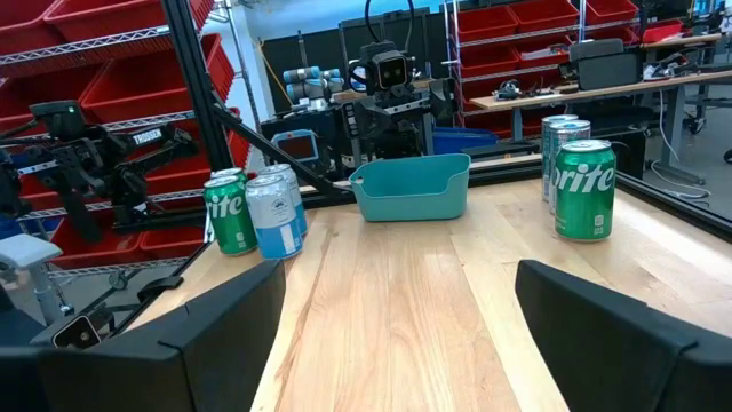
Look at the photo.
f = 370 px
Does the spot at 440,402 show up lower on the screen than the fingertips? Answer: yes
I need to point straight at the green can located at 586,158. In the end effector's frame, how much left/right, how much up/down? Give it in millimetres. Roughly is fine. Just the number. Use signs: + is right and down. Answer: +247, +41
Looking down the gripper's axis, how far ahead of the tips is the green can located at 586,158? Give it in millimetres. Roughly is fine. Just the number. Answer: 331
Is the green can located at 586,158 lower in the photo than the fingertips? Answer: no
